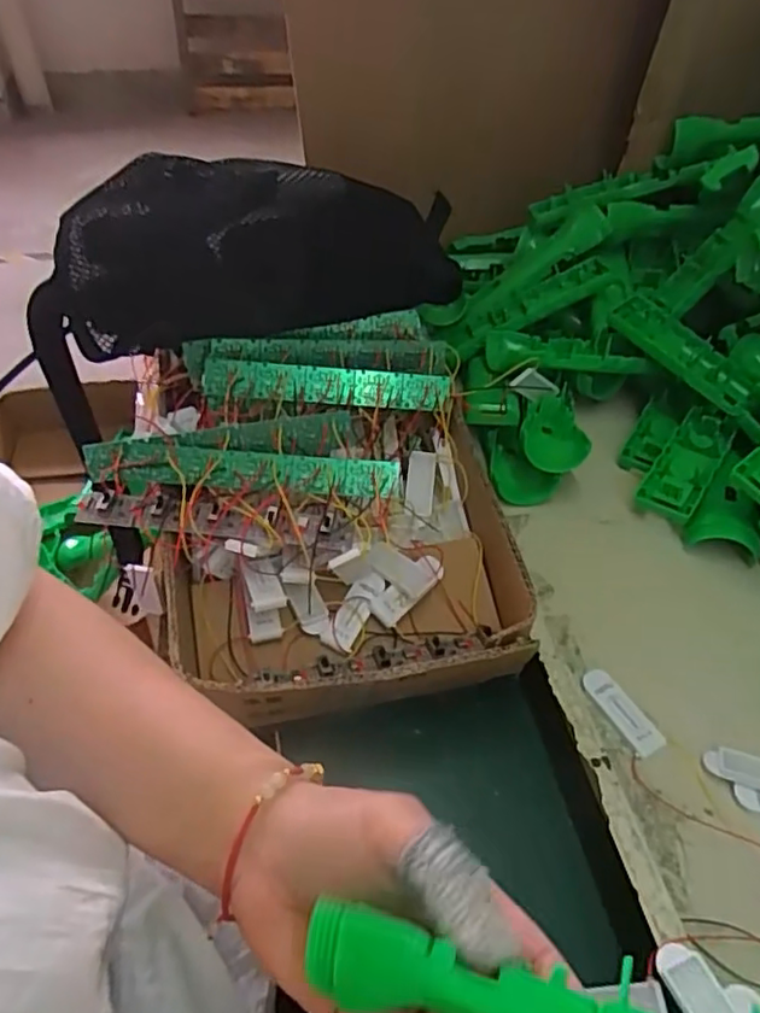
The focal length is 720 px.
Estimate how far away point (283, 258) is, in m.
0.45
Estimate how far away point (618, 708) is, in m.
0.41
